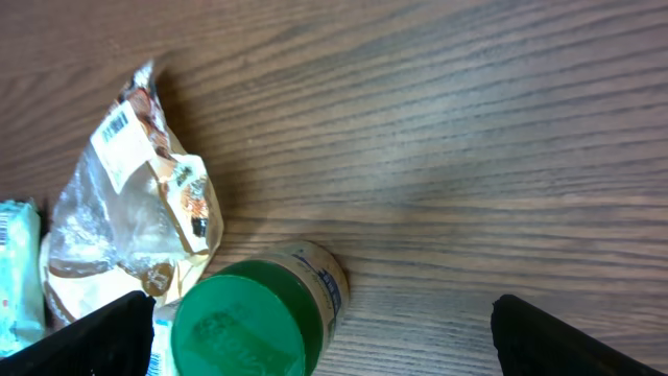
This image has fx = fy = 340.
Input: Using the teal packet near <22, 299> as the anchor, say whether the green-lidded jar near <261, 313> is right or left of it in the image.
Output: right
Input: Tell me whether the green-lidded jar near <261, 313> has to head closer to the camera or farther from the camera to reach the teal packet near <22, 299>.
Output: farther
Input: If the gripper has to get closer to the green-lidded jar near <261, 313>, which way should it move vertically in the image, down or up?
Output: down
